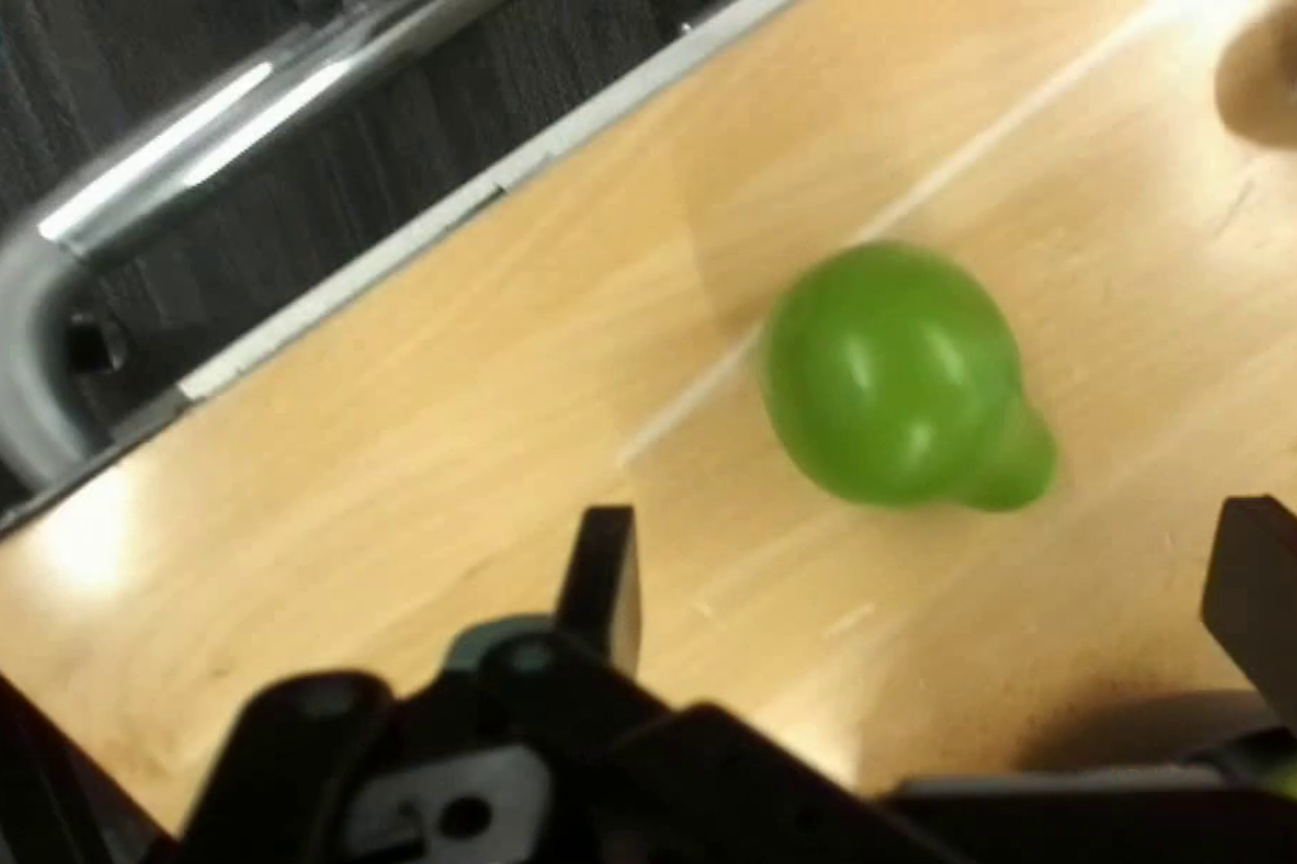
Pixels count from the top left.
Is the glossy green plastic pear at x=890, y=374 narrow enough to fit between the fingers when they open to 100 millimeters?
Yes.
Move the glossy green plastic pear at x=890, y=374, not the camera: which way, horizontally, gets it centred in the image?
Left.
